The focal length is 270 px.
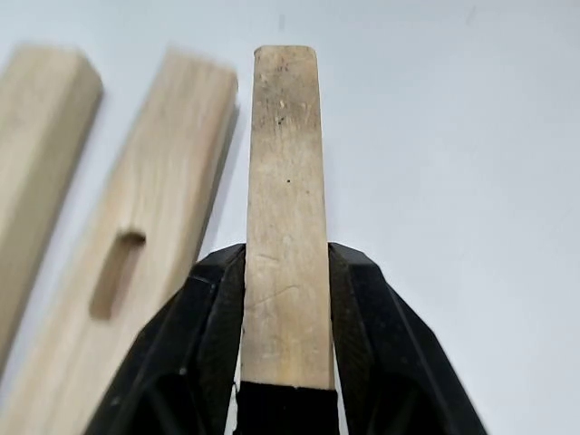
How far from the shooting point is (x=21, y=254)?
0.101 m

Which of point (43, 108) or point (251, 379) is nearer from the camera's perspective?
point (251, 379)

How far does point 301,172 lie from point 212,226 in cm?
4.6

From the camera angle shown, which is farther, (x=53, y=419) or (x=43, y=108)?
(x=43, y=108)

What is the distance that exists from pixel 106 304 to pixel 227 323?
47 mm

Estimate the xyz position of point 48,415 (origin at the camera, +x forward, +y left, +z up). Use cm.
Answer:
(7.8, 6.9, -5.3)

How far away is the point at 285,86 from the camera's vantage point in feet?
0.381

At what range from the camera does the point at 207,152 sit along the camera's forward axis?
4.43 inches

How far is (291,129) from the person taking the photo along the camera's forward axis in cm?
11.0

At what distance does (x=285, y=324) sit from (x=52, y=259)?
0.327 ft

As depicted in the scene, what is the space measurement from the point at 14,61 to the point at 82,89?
29 millimetres

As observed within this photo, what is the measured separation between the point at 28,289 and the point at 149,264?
5.5cm

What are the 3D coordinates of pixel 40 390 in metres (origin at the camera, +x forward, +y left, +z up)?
(0.080, 0.073, -0.046)

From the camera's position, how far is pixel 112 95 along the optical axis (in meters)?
0.143

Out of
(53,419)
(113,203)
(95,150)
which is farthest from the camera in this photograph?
(95,150)

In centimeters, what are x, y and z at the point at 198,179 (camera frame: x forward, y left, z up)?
(10.7, 3.5, 2.1)

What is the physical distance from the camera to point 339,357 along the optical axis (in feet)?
0.246

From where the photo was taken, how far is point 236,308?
0.080m

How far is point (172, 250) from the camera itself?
94mm

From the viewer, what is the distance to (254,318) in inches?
3.33

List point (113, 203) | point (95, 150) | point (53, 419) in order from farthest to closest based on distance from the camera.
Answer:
1. point (95, 150)
2. point (113, 203)
3. point (53, 419)

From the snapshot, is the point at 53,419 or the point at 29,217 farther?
the point at 29,217

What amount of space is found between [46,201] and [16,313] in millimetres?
44
